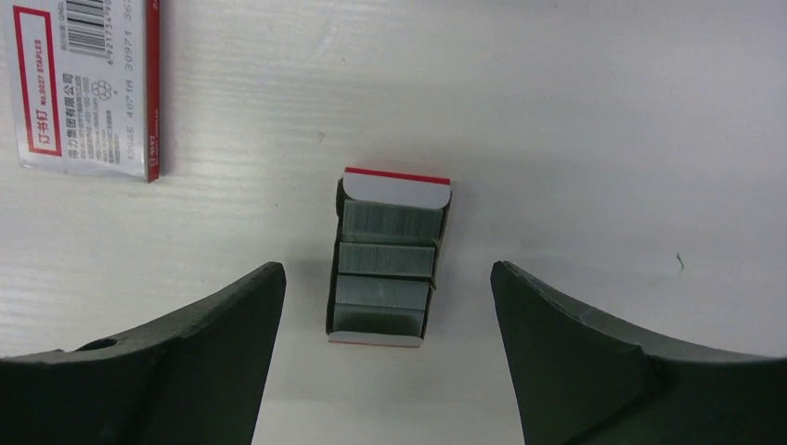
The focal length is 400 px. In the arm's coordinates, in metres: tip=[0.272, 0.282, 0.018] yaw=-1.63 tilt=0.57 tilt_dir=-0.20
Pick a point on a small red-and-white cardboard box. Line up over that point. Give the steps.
Small red-and-white cardboard box: pixel (397, 189)
Where the gripper would land: (386, 264)
Error right in the image: about 0.003 m
Error up in the image: about 0.029 m
Image right, in the arm's axes = (cos(yaw), sin(yaw)) = (cos(-1.63), sin(-1.63)) = (-0.059, -0.998)
Image up, in the arm's axes = (-sin(yaw), cos(yaw)) = (0.998, -0.059)
Move = error right * image right + error up * image up = 0.003 * (-0.059, -0.998) + 0.029 * (0.998, -0.059) = (0.029, -0.005) m
Target = tip + move = (0.272, 0.282) + (0.029, -0.005) = (0.301, 0.277) m
Length of the move = sqrt(0.029^2 + (-0.005)^2) = 0.029 m
Lined up before moving (within 0.02 m)? 0.029 >= 0.02, so no
